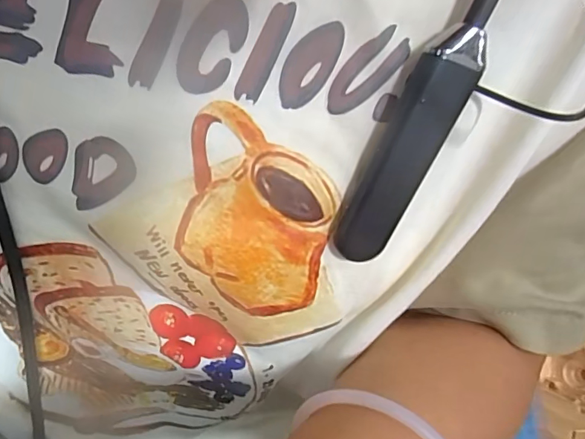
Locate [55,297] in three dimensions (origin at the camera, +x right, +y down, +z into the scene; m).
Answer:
(-0.098, 0.032, 0.167)

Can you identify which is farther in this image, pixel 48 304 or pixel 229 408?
pixel 229 408

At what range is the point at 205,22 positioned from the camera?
0.14 m

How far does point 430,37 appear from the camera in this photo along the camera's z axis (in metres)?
0.14

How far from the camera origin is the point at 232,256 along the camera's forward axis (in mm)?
156

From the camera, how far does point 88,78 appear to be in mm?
140

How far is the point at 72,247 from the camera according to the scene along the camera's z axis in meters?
0.15

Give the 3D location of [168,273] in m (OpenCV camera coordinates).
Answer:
(-0.047, 0.021, 0.159)

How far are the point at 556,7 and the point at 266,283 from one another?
0.12m

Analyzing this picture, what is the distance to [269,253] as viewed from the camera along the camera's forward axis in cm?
15.7

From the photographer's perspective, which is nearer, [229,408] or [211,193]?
[211,193]

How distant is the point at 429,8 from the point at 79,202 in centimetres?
12.2

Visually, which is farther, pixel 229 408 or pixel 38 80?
pixel 229 408

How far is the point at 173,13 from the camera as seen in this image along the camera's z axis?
0.14m

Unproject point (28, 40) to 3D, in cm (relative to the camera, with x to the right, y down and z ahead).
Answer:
(-8.2, -5.5, 13.3)

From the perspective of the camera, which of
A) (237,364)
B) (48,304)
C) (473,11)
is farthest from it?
(237,364)

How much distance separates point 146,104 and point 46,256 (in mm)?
69

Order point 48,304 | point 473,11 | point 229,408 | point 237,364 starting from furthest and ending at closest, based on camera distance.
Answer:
1. point 229,408
2. point 237,364
3. point 48,304
4. point 473,11

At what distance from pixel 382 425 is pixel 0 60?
16.7 centimetres

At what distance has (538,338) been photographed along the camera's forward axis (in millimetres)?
197

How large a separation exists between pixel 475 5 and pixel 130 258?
0.425 feet

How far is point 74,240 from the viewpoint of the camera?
154 mm

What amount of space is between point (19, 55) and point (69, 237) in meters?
0.06
